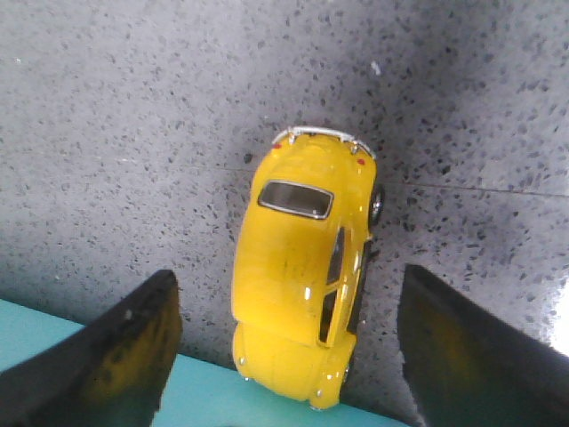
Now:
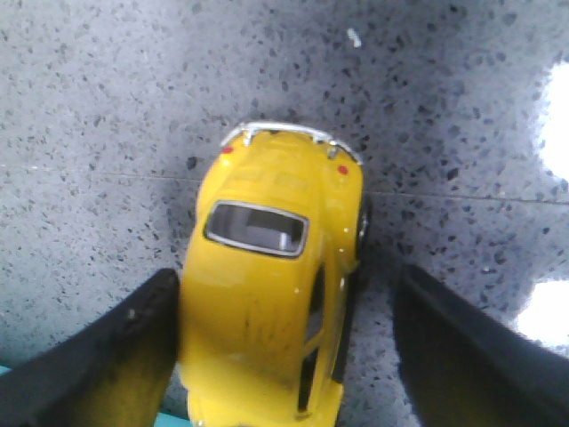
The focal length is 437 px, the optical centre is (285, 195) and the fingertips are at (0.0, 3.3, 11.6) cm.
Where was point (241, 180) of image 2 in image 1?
[286, 166]
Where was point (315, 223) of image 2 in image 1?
[338, 198]
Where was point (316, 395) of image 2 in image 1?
[334, 332]
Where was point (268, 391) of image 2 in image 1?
[298, 317]
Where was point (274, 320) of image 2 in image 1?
[305, 262]
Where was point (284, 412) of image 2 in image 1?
[308, 334]
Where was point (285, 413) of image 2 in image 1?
[309, 335]
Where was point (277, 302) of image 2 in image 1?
[308, 250]
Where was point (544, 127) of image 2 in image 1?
[514, 136]
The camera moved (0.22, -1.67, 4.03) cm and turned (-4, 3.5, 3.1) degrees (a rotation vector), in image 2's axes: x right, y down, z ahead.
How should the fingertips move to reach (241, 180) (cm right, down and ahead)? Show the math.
Match in image 1: (286, 166)
Lens distortion: small
Corrected for the turn = (286, 166) rotated by (4, -3.5, -3.1) degrees = (257, 136)
Disparity in y = 136 - 180 = -44 px
Pixels from centre = 136 - 195 = -59 px
Depth = (focal length · move down - pixels from centre · move ahead) / disparity = (437 · (-1.67) - (-59) · 4.03) / (-44) = (-729.79 - (-237.77)) / (-44) = -492.02 / (-44) = 11.2 cm
Right of the camera = (x - centre x) · depth / focal length = (241 - 285) · 11.2 / 437 = -1.1 cm
Down from the camera = (y - centre y) · depth / focal length = (180 - 195) · 11.2 / 437 = -0.4 cm
Offset = (right, down, depth) - fingertips = (-1.1, -0.4, 11.2) - (0.0, 3.3, 11.6) = (-1.1, -3.7, -0.4) cm
Would the fingertips close on that exact spot? no
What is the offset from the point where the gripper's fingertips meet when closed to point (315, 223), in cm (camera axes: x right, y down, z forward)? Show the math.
Match in image 1: (338, 198)
Lens distortion: small
Corrected for the turn = (338, 198) rotated by (4, -3.5, -3.1) degrees = (310, 165)
Disparity in y = 165 - 223 = -58 px
Pixels from centre = 165 - 195 = -30 px
Depth = (focal length · move down - pixels from centre · move ahead) / disparity = (437 · (-1.67) - (-30) · 4.03) / (-58) = (-729.79 - (-120.9)) / (-58) = -608.89 / (-58) = 10.5 cm
Right of the camera = (x - centre x) · depth / focal length = (315 - 285) · 10.5 / 437 = 0.7 cm
Down from the camera = (y - centre y) · depth / focal length = (223 - 195) · 10.5 / 437 = 0.7 cm
Offset = (right, down, depth) - fingertips = (0.7, 0.7, 10.5) - (0.0, 3.3, 11.6) = (0.7, -2.6, -1.1) cm
Would the fingertips close on that exact spot? no
